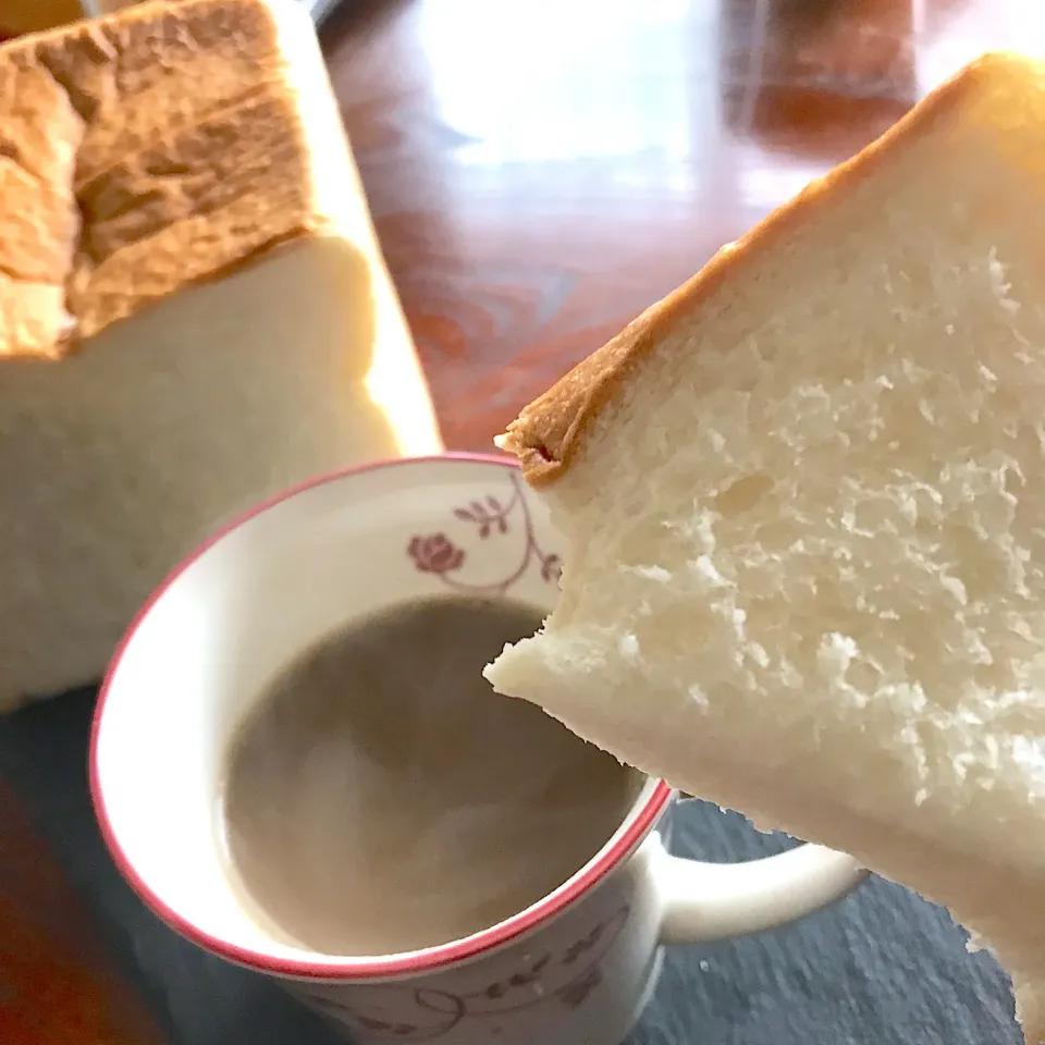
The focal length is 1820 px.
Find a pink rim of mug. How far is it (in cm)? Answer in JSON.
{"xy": [389, 962], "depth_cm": 25.6}
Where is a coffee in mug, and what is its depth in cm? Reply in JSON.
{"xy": [408, 785], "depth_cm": 32.2}
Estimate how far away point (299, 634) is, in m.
0.335
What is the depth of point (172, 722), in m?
0.307
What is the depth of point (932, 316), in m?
0.231
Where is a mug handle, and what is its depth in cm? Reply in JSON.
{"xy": [747, 892], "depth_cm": 28.0}
